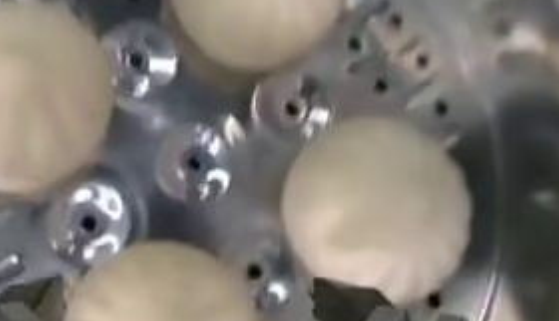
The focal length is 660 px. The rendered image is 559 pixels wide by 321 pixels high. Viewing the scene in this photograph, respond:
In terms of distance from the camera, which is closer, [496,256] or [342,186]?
[342,186]

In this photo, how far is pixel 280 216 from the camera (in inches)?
11.01

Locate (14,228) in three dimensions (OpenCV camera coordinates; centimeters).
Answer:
(-10.7, 2.8, 25.1)

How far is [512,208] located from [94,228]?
0.17 metres

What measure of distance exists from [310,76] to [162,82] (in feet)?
0.21

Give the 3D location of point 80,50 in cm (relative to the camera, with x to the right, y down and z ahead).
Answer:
(-7.3, -4.0, 23.1)

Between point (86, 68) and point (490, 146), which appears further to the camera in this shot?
point (490, 146)

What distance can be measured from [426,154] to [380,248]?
4.1 centimetres

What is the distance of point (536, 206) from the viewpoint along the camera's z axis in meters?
0.28

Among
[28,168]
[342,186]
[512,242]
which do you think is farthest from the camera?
[512,242]

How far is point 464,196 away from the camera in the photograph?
26.5 centimetres

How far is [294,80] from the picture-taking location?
291 millimetres

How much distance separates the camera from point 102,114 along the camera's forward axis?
239mm

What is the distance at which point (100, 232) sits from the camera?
25.6 cm

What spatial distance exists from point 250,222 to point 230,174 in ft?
0.07

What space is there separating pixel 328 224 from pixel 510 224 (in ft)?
0.27

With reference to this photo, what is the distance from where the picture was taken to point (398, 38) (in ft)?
1.01

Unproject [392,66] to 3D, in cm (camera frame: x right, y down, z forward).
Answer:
(4.9, -4.2, 30.5)

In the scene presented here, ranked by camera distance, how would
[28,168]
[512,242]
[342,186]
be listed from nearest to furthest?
[28,168] < [342,186] < [512,242]

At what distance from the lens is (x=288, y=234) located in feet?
0.88

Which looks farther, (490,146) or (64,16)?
(490,146)

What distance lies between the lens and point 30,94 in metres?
0.22
